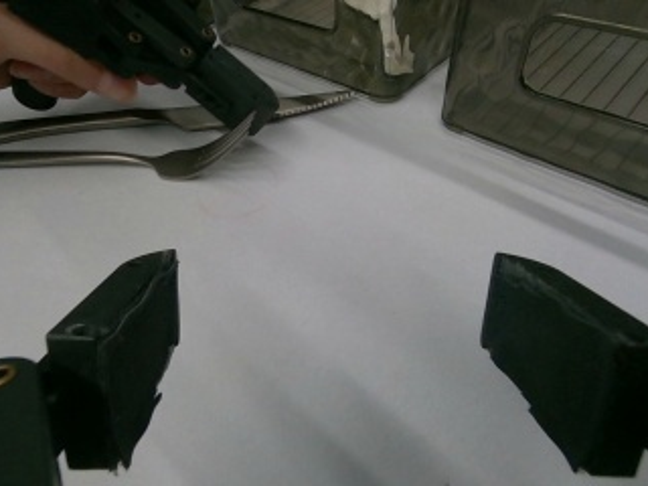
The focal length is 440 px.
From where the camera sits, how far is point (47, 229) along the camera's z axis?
200mm

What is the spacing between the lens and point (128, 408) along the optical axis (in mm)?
67

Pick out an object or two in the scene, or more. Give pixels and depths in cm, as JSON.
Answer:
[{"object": "fork", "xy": [163, 158], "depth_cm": 22.4}, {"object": "knife", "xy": [110, 122], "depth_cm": 24.6}]

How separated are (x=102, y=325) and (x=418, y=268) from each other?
0.419 feet

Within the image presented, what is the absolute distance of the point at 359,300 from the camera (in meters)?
0.163

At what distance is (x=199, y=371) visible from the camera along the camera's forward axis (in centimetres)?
15.0

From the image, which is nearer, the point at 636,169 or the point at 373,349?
the point at 373,349

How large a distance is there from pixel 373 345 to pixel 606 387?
0.289 ft

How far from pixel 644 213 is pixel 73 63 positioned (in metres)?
0.249

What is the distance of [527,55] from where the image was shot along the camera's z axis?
177mm

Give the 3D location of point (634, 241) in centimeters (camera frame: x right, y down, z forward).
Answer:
(11.3, 0.0, 17.0)

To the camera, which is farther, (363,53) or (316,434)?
(363,53)

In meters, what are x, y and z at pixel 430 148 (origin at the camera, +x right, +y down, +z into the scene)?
(0.050, -0.045, 0.214)

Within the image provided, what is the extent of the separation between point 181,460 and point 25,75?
0.654ft

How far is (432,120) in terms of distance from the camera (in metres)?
0.227

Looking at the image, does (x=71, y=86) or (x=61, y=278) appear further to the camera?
(x=71, y=86)

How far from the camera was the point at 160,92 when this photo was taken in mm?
269

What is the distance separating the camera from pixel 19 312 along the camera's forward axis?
6.73 inches
